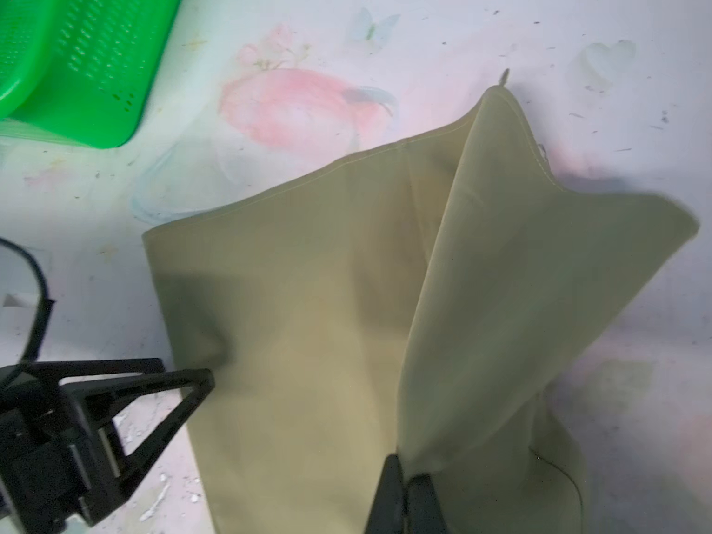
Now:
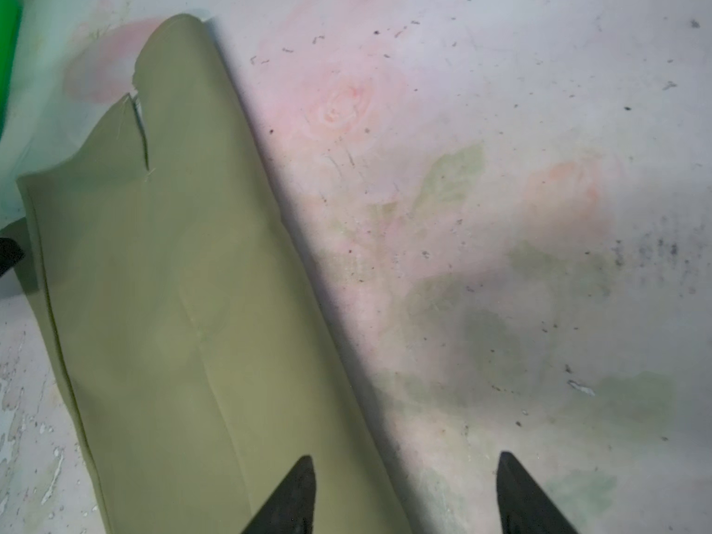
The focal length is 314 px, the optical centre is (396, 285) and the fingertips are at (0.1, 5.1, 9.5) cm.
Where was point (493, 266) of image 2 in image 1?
[638, 483]
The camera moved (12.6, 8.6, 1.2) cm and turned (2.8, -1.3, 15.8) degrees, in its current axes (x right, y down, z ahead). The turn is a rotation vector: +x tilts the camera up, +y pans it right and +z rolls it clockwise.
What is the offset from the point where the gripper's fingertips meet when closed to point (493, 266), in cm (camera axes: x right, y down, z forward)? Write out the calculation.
In image 1: (638, 483)
Lens distortion: small
Without the rotation = (638, 483) rotated by (-2.8, 1.3, -15.8) degrees = (706, 430)
Disparity in x = 706 - 493 = 213 px
Pixels from centre = 706 - 396 = 310 px
Depth = (focal length · move right - pixels from centre · move ahead) / disparity = (314 · 12.6 - 310 · 1.2) / 213 = (3956.4 - 372) / 213 = 3584.4 / 213 = 16.8 cm
Right of the camera = (x - centre x) · depth / focal length = (493 - 396) · 16.8 / 314 = 5.2 cm
Down from the camera = (y - centre y) · depth / focal length = (266 - 285) · 16.8 / 314 = -1.0 cm
Offset = (right, down, depth) - fingertips = (5.2, -1.0, 16.8) - (0.1, 5.1, 9.5) = (5.1, -6.1, 7.3) cm
Between the fingers? no
